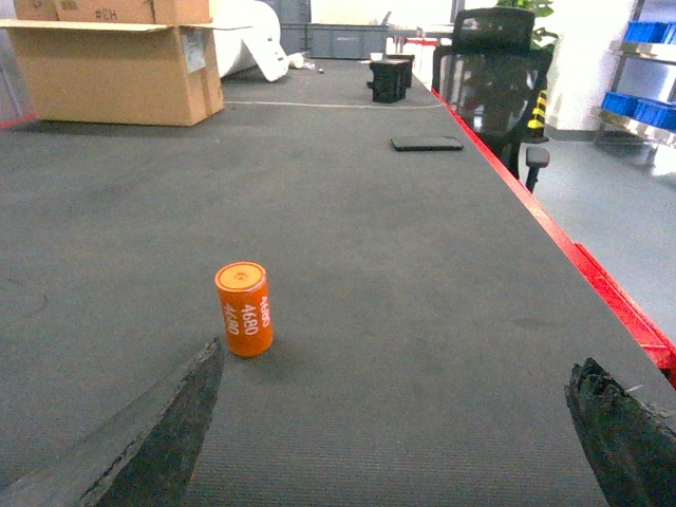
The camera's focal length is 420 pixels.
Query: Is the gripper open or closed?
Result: It is open.
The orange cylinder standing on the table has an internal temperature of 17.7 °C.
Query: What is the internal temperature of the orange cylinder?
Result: 17.7 °C
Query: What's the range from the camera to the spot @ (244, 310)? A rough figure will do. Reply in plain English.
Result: Estimated at 15 inches.
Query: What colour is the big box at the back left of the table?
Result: The big box is brown.
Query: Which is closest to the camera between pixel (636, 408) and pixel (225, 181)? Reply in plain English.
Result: I'd say pixel (636, 408).
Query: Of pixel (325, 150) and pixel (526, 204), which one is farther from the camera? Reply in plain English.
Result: Pixel (325, 150) is deeper.
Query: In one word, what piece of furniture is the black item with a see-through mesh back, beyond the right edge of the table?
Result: Chair
